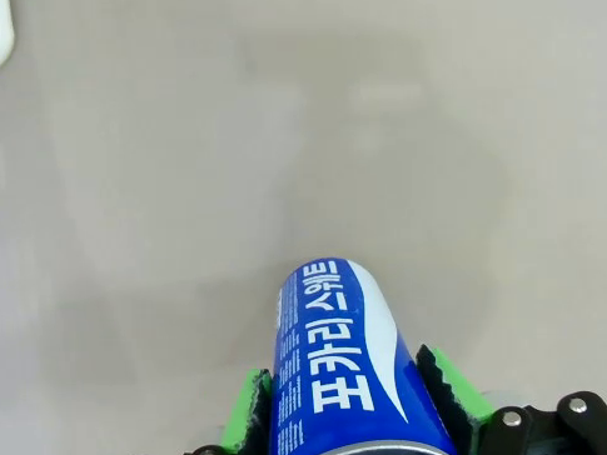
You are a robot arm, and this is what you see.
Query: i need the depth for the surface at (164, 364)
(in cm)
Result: Roughly 23.5 cm.
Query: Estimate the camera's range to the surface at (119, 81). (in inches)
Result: 7.6 in.
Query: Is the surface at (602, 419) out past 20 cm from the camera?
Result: no
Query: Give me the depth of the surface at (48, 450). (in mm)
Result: It's roughly 255 mm from the lens.
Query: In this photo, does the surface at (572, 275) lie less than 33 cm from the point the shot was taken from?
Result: yes
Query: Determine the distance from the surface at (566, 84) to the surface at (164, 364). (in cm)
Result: 26.0 cm or so.
